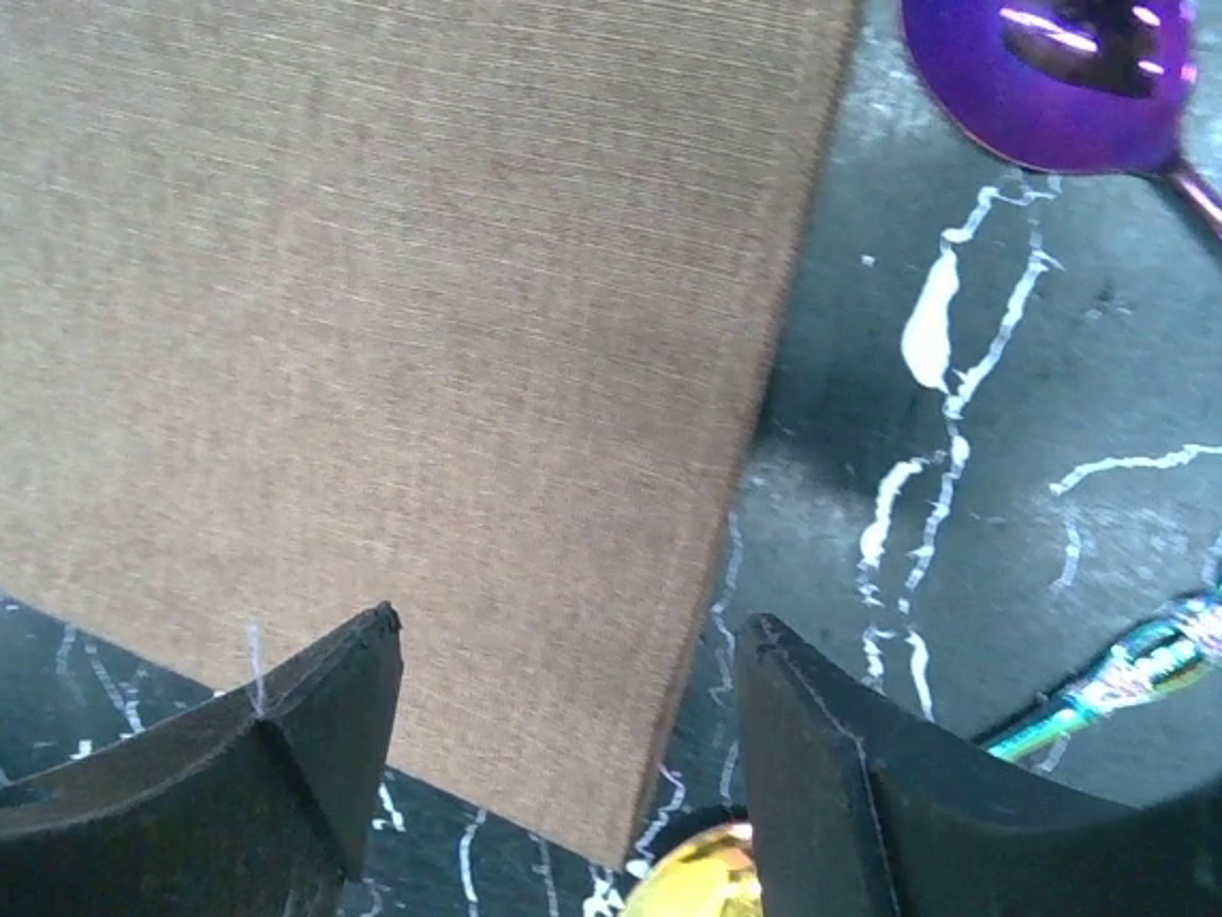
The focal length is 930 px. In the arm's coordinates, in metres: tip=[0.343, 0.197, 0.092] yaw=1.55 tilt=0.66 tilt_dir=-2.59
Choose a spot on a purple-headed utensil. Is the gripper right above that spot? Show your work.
Purple-headed utensil: pixel (1056, 75)
Going straight down, the gripper lands at: (693, 499)
Offset right in the image ≈ 0.064 m
Offset up in the image ≈ 0.086 m
Image right, in the arm's axes = (cos(yaw), sin(yaw)) = (cos(1.55), sin(1.55)) = (0.021, 1.000)
Image up, in the arm's axes = (-sin(yaw), cos(yaw)) = (-1.000, 0.021)
Move = offset right × image right + offset up × image up = 0.064 × (0.021, 1.000) + 0.086 × (-1.000, 0.021) = (-0.085, 0.066) m
Target = tip + move = (0.343, 0.197) + (-0.085, 0.066) = (0.258, 0.263) m
Length of the move = √((-0.085)² + 0.066²) = 0.108 m
Lined up (within 0.02 m)? 0.108 ≥ 0.02, so no
